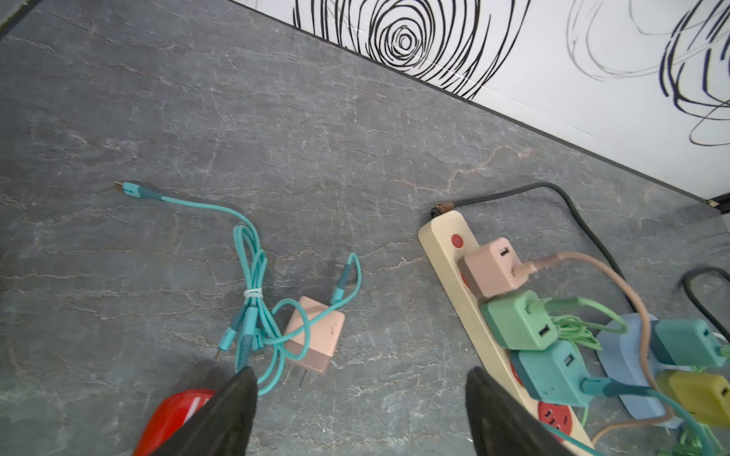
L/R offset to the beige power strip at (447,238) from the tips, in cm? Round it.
9 centimeters to the right
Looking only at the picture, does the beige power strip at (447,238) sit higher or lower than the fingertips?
higher
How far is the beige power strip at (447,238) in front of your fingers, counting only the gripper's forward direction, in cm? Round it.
17 centimeters
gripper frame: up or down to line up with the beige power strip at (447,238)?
down
